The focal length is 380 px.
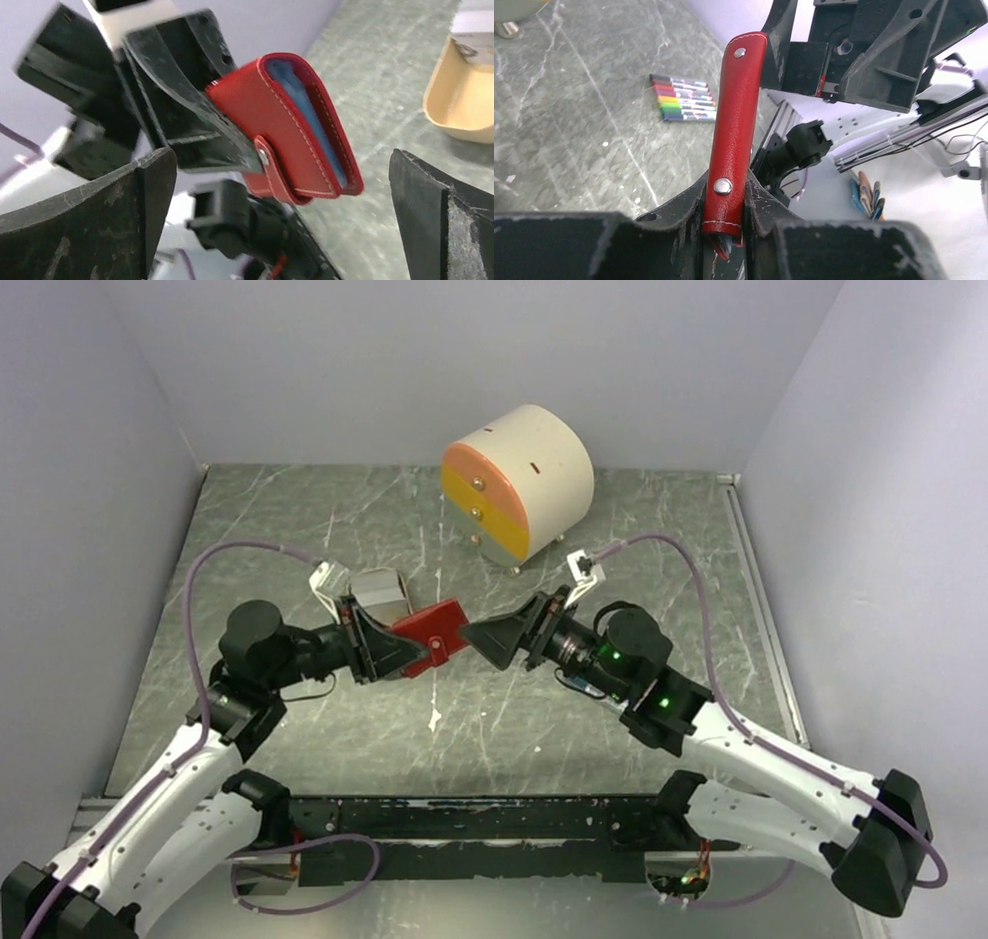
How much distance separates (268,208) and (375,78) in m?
0.263

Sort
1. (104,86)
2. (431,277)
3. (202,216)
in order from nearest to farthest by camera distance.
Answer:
1. (431,277)
2. (104,86)
3. (202,216)

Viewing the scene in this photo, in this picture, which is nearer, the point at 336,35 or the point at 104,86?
the point at 104,86

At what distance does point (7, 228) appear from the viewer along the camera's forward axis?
0.076 m

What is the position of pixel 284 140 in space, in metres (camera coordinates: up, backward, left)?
(0.000, -0.183, -0.018)

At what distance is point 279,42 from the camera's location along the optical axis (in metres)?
0.751

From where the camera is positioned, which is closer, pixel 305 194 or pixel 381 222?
pixel 305 194

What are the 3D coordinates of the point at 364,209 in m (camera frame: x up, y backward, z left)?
(-0.089, -0.472, -0.149)

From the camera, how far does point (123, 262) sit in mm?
112

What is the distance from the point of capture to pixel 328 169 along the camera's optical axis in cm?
16.9

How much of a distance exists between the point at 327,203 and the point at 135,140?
0.943 ft

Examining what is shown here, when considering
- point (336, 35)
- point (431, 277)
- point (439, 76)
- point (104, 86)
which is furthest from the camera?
point (336, 35)

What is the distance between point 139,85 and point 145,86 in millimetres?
21

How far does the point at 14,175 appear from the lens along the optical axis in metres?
0.438

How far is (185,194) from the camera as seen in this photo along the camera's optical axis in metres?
0.524

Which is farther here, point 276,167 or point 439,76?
point 439,76

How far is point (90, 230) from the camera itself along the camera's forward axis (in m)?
0.095

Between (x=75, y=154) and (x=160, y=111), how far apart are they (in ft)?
0.522

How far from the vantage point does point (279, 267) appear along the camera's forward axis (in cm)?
54.3

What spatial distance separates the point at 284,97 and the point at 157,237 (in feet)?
0.249

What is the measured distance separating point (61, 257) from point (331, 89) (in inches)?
23.18

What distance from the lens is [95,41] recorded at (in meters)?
0.312

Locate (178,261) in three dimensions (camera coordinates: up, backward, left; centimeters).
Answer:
(-25.5, -84.2, 14.0)
